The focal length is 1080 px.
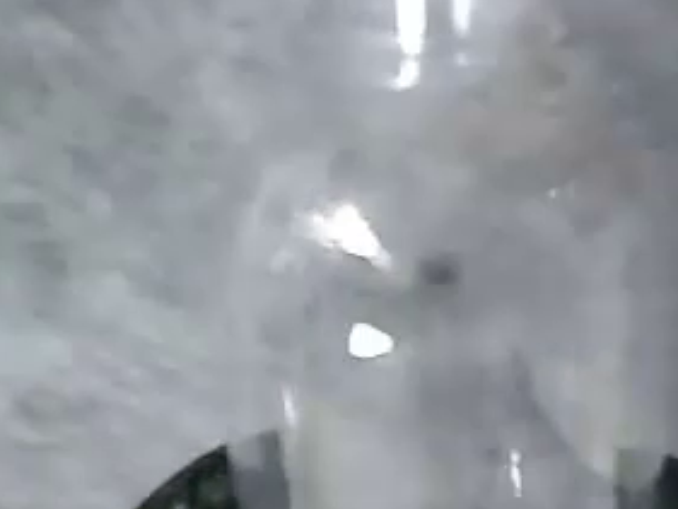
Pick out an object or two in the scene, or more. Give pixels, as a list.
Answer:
- clear bottle (454, 283)

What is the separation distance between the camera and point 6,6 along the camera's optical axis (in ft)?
0.410

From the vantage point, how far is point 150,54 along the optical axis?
0.125 meters

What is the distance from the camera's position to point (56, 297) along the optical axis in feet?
0.448

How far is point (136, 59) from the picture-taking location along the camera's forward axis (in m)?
0.125

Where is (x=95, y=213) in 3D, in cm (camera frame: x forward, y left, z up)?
(13.2, 2.8, 0.5)

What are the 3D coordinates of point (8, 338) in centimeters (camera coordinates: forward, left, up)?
(13.9, 4.0, -1.0)

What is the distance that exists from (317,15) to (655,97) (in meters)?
0.038

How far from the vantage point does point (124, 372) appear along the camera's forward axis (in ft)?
0.457

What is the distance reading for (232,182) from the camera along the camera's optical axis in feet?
0.420

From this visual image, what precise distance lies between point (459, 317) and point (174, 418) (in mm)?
45

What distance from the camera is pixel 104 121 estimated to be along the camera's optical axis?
12.8 cm

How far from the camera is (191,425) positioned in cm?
14.1
